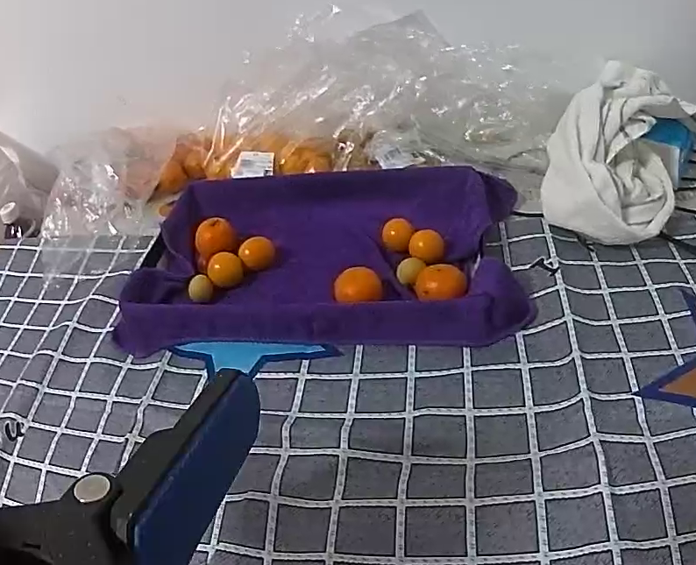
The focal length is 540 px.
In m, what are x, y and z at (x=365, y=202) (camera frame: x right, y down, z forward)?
(0.019, -0.086, 0.582)

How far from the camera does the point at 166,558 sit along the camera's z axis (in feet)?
0.261

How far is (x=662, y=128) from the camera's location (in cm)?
51.4

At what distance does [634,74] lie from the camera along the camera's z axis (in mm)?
596

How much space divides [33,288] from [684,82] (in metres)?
0.888

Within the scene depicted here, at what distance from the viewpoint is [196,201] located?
60.8 centimetres

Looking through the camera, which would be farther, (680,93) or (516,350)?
(680,93)

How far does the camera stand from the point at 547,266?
46.4cm

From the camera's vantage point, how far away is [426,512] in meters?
0.317

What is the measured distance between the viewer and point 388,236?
507 millimetres

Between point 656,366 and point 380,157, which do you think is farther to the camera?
point 380,157

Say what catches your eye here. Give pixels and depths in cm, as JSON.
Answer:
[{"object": "purple towel", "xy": [329, 206], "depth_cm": 59.1}, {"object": "small green fruit", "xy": [199, 289], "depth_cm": 49.5}, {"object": "crumpled white cloth", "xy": [618, 162], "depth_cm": 48.1}]

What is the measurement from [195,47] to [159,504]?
0.711 meters

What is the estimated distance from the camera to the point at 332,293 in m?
0.487

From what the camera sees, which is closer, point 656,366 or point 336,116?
point 656,366

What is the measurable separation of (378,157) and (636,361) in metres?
0.366

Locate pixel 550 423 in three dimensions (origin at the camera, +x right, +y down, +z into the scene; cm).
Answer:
(13.5, 10.0, 34.6)

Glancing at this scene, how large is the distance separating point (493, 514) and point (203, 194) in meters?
0.464
